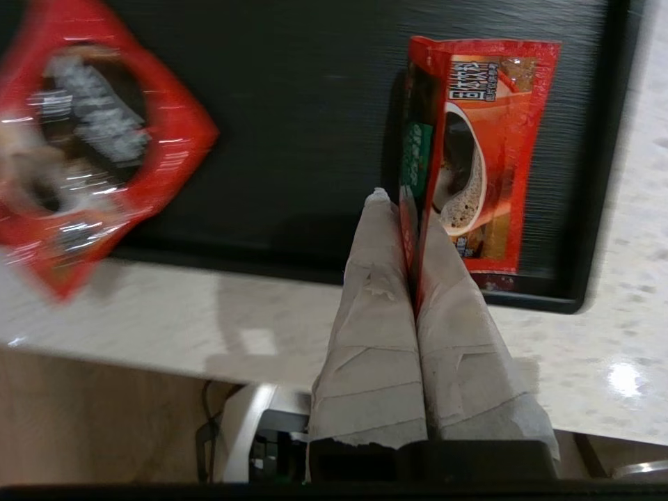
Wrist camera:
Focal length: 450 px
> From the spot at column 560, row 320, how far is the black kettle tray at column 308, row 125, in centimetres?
roughly 9.7 centimetres
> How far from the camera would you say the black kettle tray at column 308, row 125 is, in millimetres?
roughly 134 millimetres
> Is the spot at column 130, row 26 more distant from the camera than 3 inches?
yes
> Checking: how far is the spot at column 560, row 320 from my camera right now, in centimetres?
roughly 13.2 centimetres
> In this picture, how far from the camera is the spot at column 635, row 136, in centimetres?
roughly 11.3 centimetres
